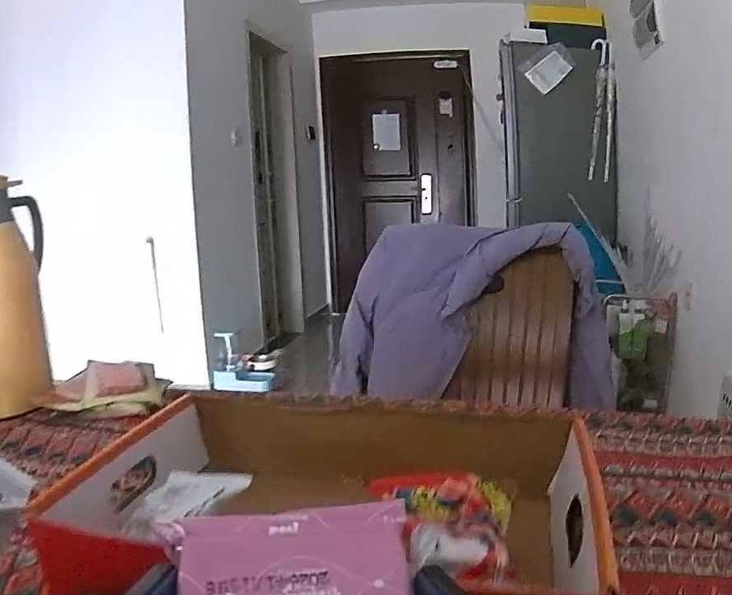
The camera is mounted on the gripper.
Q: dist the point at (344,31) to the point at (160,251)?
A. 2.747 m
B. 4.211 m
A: A.
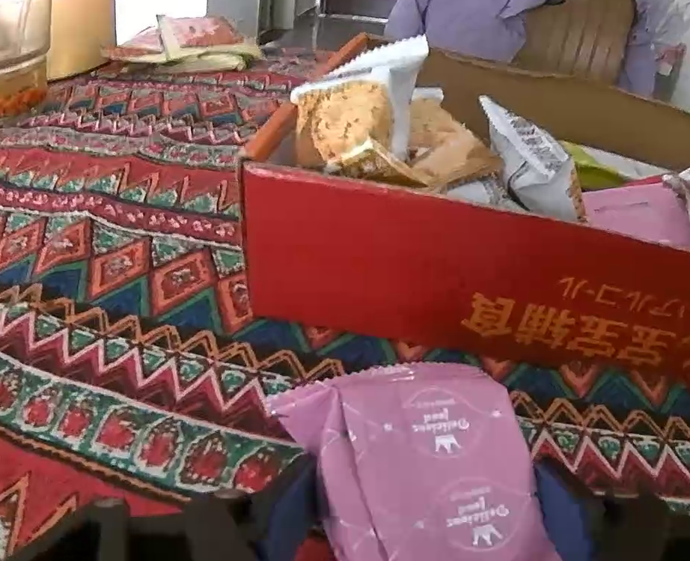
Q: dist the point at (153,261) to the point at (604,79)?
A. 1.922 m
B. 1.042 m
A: B.
